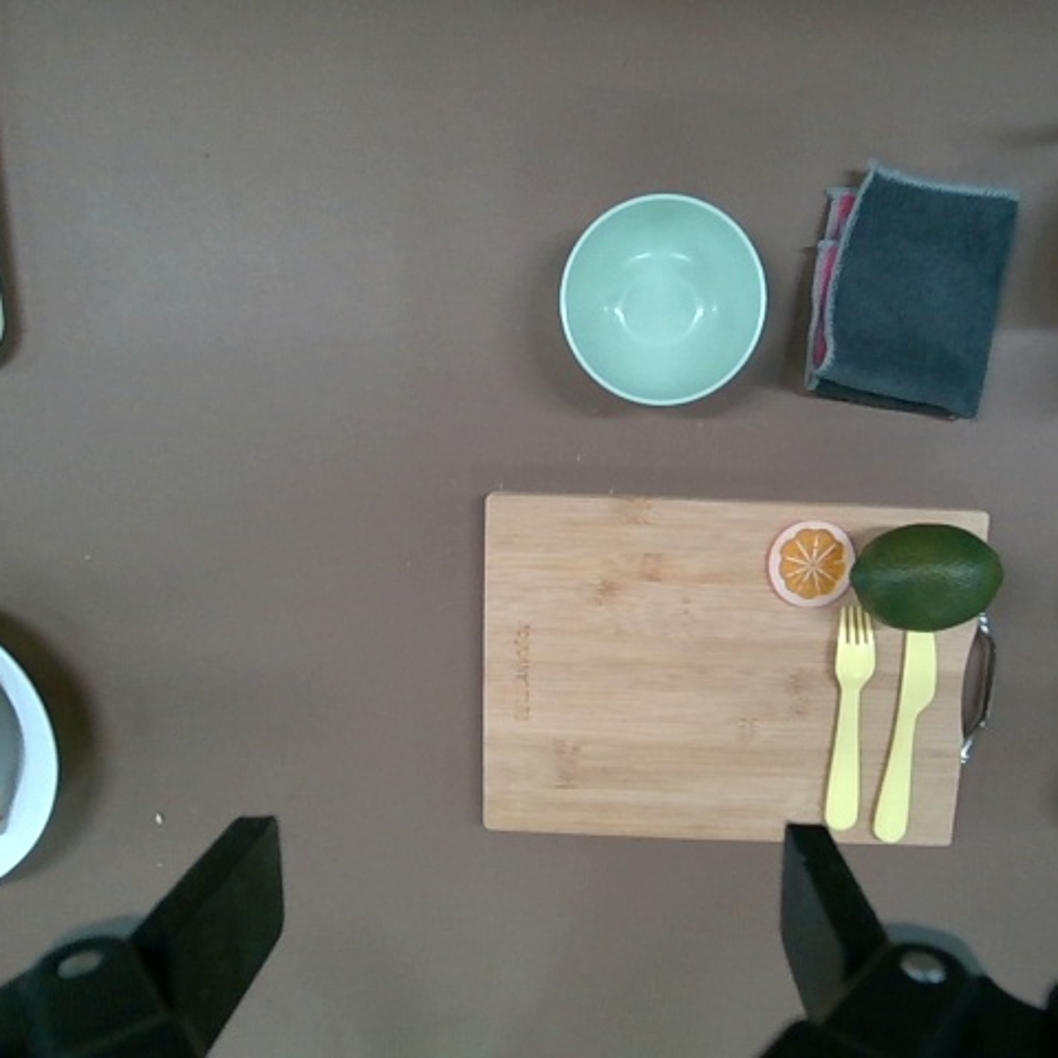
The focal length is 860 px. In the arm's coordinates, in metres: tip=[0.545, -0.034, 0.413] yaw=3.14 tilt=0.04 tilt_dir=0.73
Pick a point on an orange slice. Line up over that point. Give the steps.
Orange slice: pixel (814, 552)
Going straight down, the gripper lands at: (593, 535)
Error right in the image ≈ 0.143 m
Error up in the image ≈ -0.013 m
Image right, in the arm's axes = (cos(yaw), sin(yaw)) = (cos(3.14), sin(3.14)) = (-1.000, 0.002)
Image up, in the arm's axes = (-sin(yaw), cos(yaw)) = (-0.002, -1.000)
Move = error right × image right + error up × image up = 0.143 × (-1.000, 0.002) + (-0.013) × (-0.002, -1.000) = (-0.143, 0.013) m
Target = tip + move = (0.545, -0.034) + (-0.143, 0.013) = (0.402, -0.021) m
Length of the move = √((-0.143)² + 0.013²) = 0.144 m
Already lined up (within 0.02 m)? 0.144 ≥ 0.02, so no
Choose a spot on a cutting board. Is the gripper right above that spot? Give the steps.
Cutting board: pixel (662, 695)
Going straight down, the gripper lands at: (593, 535)
Error right in the image ≈ 0.045 m
Error up in the image ≈ -0.111 m
Image right, in the arm's axes = (cos(yaw), sin(yaw)) = (cos(3.14), sin(3.14)) = (-1.000, 0.002)
Image up, in the arm's axes = (-sin(yaw), cos(yaw)) = (-0.002, -1.000)
Move = error right × image right + error up × image up = 0.045 × (-1.000, 0.002) + (-0.111) × (-0.002, -1.000) = (-0.045, 0.111) m
Target = tip + move = (0.545, -0.034) + (-0.045, 0.111) = (0.500, 0.077) m
Length of the move = √((-0.045)² + 0.111²) = 0.120 m
Lined up (within 0.02 m)? 0.120 ≥ 0.02, so no
